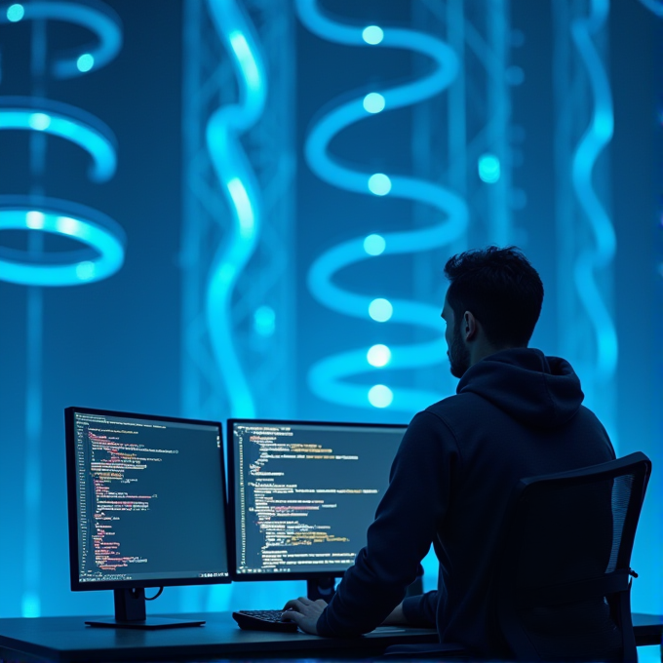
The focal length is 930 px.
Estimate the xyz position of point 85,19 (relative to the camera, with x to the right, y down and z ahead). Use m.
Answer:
(-0.98, -1.24, 3.69)

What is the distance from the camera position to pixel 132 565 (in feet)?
6.89

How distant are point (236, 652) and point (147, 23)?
9.35ft

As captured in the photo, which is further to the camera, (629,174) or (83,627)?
(629,174)

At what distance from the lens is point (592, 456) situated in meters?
1.72

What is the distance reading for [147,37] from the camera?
12.5 ft

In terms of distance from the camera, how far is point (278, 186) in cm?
390

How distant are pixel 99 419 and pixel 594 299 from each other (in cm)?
287

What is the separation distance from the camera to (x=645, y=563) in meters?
4.29

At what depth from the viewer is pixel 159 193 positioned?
12.3ft

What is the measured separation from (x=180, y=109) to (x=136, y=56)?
0.28 meters

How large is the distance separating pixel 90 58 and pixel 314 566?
7.58 feet

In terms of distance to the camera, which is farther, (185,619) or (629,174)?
(629,174)

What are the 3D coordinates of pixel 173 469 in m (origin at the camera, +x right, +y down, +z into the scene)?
(-0.38, 0.33, 2.24)

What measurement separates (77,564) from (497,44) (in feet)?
10.7

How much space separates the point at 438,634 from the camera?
183 cm

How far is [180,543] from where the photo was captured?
221 centimetres

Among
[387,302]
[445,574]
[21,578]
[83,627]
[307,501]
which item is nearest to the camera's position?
[445,574]

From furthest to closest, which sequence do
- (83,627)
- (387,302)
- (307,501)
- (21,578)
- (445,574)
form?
1. (387,302)
2. (21,578)
3. (307,501)
4. (83,627)
5. (445,574)

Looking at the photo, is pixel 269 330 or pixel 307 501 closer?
pixel 307 501

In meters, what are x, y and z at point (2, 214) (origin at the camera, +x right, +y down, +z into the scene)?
(-1.22, -0.43, 3.45)

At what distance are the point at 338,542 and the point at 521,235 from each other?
89.6 inches

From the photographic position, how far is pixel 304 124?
157 inches
